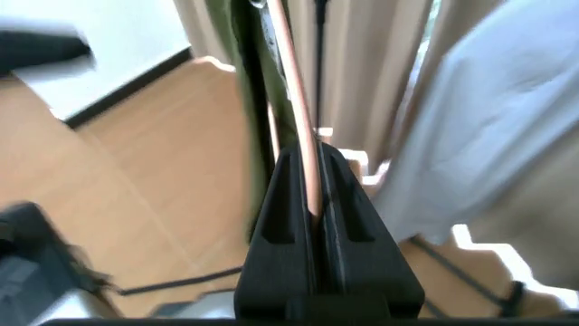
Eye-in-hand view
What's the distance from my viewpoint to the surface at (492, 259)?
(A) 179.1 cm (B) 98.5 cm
(B) 98.5 cm
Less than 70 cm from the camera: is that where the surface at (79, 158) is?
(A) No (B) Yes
(A) No
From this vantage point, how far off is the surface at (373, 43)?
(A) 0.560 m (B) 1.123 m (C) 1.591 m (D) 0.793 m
(D) 0.793 m
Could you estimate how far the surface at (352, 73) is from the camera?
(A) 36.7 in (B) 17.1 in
(A) 36.7 in
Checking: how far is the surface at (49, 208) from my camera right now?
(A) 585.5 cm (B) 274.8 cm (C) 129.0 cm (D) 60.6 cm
(C) 129.0 cm
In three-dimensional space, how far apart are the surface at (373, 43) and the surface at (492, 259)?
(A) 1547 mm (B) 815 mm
(B) 815 mm
